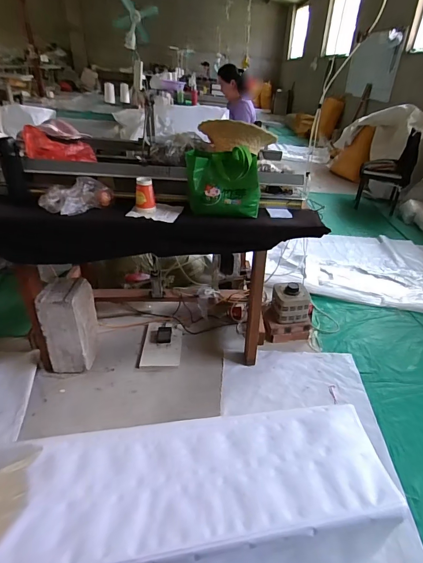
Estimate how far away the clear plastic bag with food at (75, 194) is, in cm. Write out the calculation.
Endpoints: (40, 206), (108, 187)
True span ≈ 24.1 cm
Span in the image = √((108 − 40)² + (206 − 187)²) = 71 px
Focal length ≈ 350 px
Distance from the camera = focal length × true span / span in the image = 350 × 24.1 / 71 = 118.8 cm
